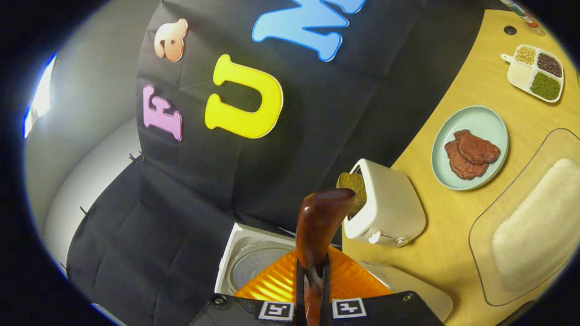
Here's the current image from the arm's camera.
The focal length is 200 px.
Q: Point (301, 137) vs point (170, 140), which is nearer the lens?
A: Point (301, 137) is closer.
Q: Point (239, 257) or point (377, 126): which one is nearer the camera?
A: Pretty sure it's point (239, 257).
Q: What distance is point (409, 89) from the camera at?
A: Looks like 0.451 m.
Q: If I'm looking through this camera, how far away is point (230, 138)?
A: The depth is 0.704 m.
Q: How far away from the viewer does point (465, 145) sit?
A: It's roughly 0.279 m from the lens.
